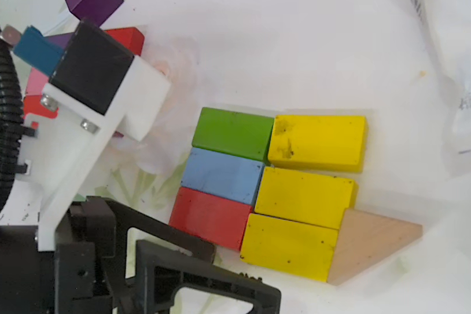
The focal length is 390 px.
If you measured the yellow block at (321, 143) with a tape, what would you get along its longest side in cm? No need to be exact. 6 centimetres
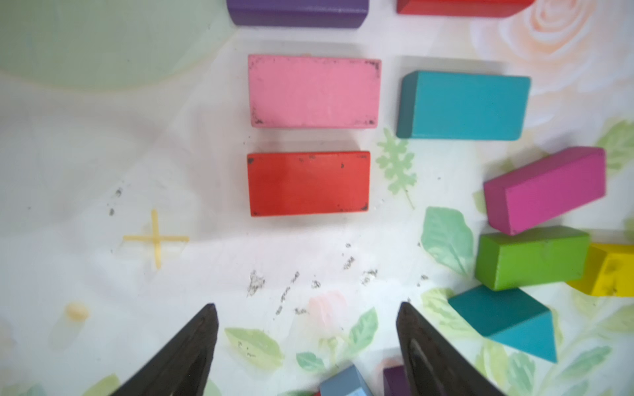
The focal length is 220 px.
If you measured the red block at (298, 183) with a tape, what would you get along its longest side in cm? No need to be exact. 6 centimetres
